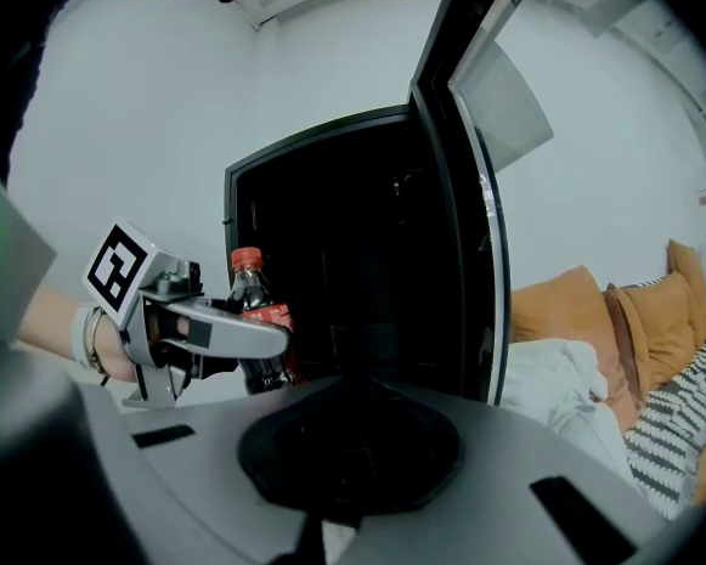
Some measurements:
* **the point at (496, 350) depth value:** 14.2 cm
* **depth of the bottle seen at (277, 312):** 15.6 cm
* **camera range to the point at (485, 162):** 13.3 cm
